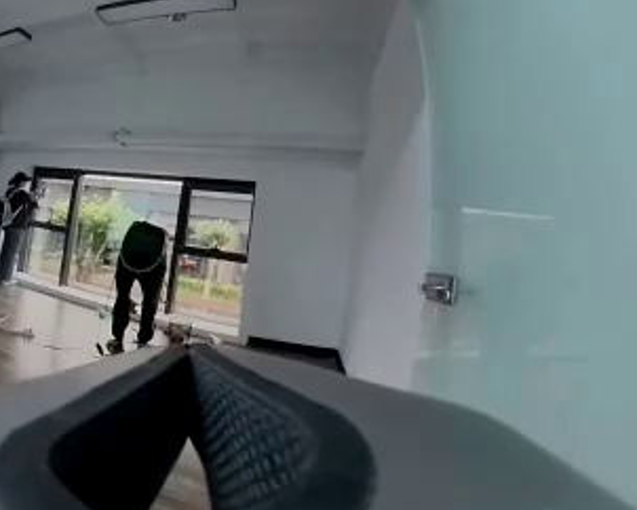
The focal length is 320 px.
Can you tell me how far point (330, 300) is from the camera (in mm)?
3414

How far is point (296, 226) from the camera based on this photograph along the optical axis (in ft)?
10.972

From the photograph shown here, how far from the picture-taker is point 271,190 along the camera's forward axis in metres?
3.314

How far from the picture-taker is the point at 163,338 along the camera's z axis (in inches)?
117.13

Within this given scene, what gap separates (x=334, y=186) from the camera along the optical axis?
130.47 inches

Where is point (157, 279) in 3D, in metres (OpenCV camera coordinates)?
(-1.146, 0.213, 2.137)

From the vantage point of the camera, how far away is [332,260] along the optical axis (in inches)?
132.97

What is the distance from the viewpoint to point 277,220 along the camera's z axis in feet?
10.950

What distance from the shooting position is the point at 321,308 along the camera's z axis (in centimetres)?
342.0

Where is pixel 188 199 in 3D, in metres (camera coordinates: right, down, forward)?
(-1.464, -0.629, 3.427)

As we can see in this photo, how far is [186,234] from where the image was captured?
347.6 cm
